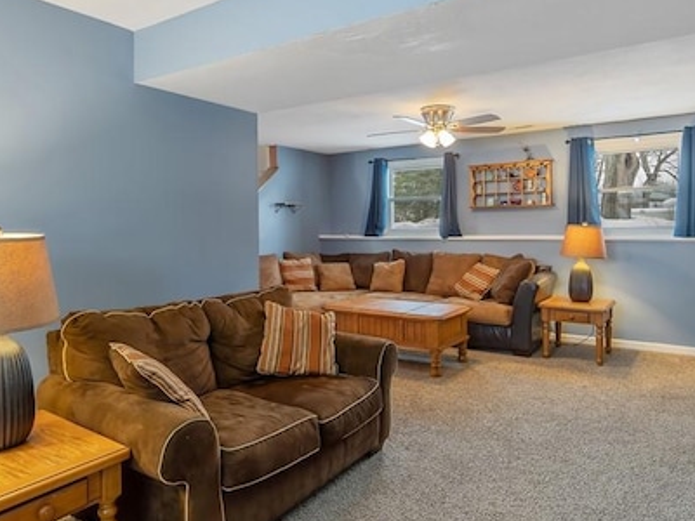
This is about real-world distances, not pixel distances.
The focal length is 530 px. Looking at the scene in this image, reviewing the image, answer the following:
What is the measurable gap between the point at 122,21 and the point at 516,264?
168 inches

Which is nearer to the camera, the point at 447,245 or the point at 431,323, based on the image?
the point at 431,323

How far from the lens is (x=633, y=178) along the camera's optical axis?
220 inches

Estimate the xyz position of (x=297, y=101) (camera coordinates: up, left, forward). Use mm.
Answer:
(1068, 337, 3499)

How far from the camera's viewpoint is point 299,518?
2.34m

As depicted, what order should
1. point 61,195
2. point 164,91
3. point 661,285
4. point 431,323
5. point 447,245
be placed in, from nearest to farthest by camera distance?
point 61,195 → point 164,91 → point 431,323 → point 661,285 → point 447,245

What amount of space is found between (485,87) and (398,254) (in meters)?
2.84

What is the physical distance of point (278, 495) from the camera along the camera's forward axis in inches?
87.4

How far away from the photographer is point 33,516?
1602mm

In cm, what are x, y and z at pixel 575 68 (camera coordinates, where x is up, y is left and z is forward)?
(128, -151, 356)

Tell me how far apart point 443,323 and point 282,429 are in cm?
259

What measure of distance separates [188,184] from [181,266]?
1.70 feet

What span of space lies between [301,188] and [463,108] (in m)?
2.93

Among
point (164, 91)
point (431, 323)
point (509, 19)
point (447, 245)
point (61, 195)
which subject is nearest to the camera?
point (509, 19)

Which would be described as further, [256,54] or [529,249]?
[529,249]

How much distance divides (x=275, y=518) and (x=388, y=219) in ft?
17.5

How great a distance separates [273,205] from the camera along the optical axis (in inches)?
266

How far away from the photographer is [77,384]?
7.19ft

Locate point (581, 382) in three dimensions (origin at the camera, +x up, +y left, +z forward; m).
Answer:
(-0.97, -1.86, 4.35)

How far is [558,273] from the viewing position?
586 centimetres

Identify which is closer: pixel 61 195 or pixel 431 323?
pixel 61 195

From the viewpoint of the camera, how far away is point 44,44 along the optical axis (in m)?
2.49

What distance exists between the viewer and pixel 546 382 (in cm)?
434
